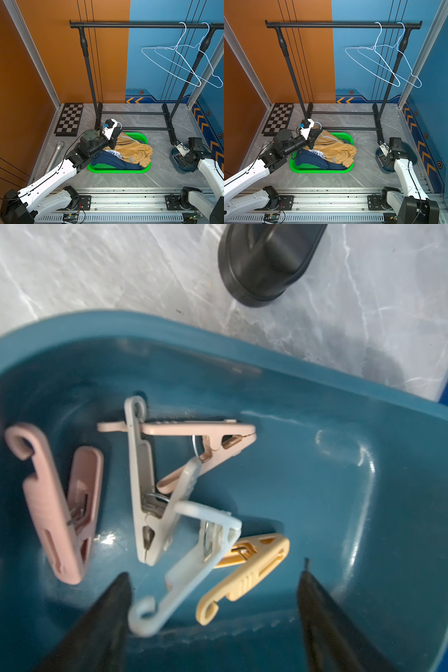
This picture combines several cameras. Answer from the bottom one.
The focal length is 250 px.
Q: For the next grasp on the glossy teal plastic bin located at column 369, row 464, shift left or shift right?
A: right
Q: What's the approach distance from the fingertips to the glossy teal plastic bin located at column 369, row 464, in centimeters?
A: approximately 10 centimeters
